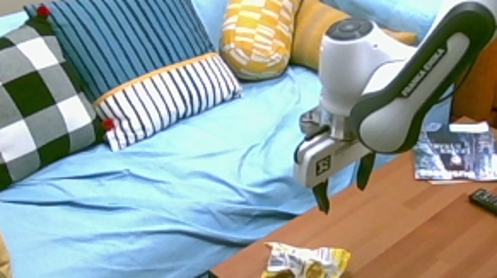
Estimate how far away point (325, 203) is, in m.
1.154
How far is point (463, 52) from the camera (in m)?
0.814
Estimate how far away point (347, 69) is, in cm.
95.9
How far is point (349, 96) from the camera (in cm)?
99.3
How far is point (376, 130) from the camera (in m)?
0.900
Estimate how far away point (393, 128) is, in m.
0.893
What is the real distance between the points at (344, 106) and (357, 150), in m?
0.125
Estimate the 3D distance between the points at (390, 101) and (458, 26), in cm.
13.4
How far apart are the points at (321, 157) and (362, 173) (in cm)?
14.9
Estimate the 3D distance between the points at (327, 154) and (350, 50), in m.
0.189
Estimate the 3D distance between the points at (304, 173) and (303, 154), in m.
0.032
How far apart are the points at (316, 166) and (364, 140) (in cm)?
16.0
